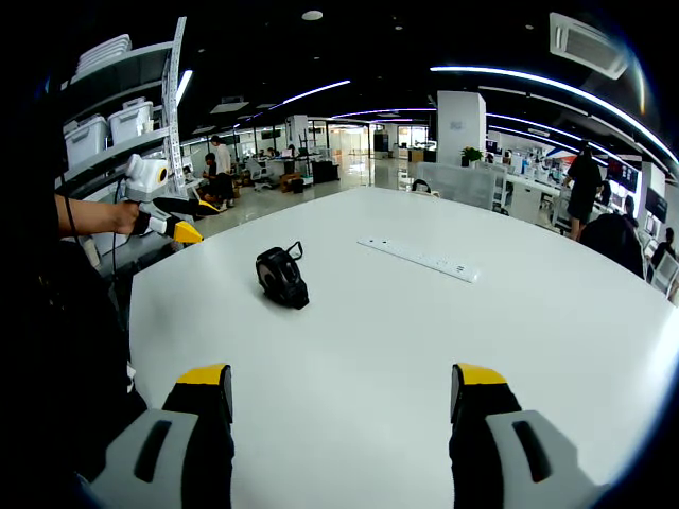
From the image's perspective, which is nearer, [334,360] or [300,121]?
[334,360]

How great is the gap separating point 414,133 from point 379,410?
5984 mm

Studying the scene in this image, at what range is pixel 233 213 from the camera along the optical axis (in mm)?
3476

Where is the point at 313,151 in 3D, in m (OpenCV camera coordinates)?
(-0.744, -2.744, 5.038)

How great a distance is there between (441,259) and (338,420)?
1.288 ft

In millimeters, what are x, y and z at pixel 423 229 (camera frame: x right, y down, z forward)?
(233, -94, 618)

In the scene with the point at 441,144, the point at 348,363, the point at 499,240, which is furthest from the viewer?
the point at 441,144

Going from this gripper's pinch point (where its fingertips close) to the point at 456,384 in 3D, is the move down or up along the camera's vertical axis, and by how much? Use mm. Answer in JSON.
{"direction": "up", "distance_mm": 19}

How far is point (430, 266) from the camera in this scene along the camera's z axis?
44.2 centimetres

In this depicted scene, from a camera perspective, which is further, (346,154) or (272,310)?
(346,154)

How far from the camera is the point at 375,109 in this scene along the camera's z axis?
4.85 m

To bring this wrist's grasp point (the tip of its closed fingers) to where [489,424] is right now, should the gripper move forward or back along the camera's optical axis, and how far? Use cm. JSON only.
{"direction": "back", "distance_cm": 8.9}

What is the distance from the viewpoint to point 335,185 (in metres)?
4.63

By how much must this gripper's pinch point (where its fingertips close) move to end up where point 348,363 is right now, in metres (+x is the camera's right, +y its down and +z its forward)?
(0.002, 0.065, 0.135)

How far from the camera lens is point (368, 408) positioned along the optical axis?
20.4 centimetres

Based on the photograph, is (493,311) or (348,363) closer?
(348,363)

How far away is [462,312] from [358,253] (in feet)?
0.87

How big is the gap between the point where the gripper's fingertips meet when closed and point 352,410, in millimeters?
125

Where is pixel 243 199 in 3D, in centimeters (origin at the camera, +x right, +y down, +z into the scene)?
(-212.1, -131.6, 429.4)

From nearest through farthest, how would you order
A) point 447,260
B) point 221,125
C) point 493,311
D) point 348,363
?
point 348,363
point 493,311
point 447,260
point 221,125

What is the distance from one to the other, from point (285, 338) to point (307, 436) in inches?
5.82

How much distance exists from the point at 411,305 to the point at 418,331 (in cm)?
5.6

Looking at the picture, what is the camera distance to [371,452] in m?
0.16

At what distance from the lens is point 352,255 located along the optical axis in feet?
1.66

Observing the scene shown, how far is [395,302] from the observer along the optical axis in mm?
356

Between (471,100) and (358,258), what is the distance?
528.4 centimetres

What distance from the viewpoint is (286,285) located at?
0.34 m
